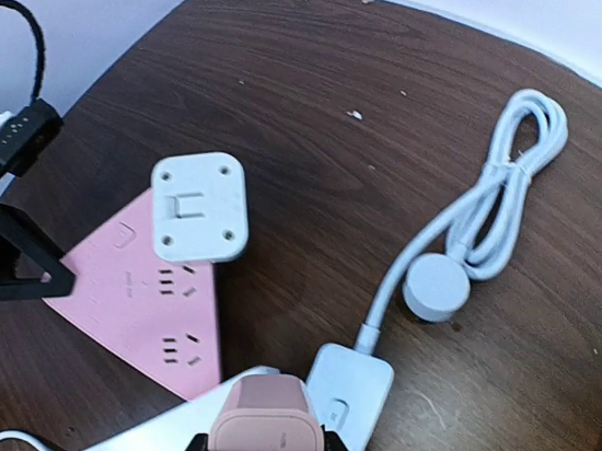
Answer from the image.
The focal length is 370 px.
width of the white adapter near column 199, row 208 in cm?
Around 5.6 centimetres.
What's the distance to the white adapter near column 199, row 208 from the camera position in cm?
Around 21.4 centimetres.
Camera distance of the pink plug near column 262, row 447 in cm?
Around 7.9 centimetres.
